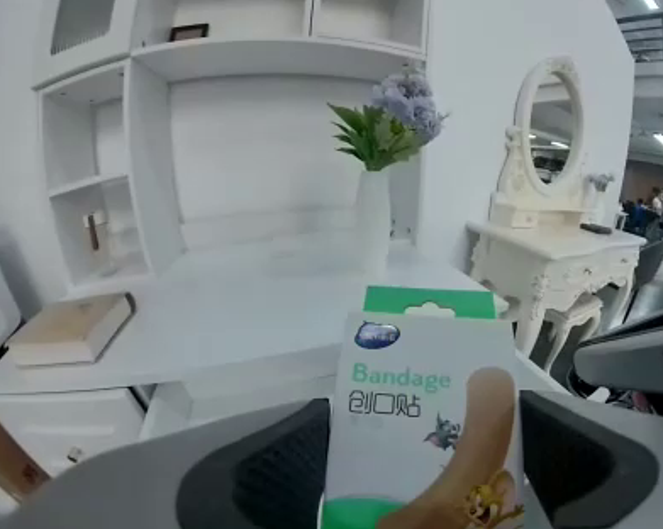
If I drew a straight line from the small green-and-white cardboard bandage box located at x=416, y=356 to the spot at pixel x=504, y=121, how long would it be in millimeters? 1182 millimetres
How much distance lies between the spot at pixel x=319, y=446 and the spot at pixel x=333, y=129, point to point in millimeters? 854 millimetres
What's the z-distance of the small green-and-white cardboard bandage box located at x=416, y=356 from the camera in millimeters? 85 millimetres
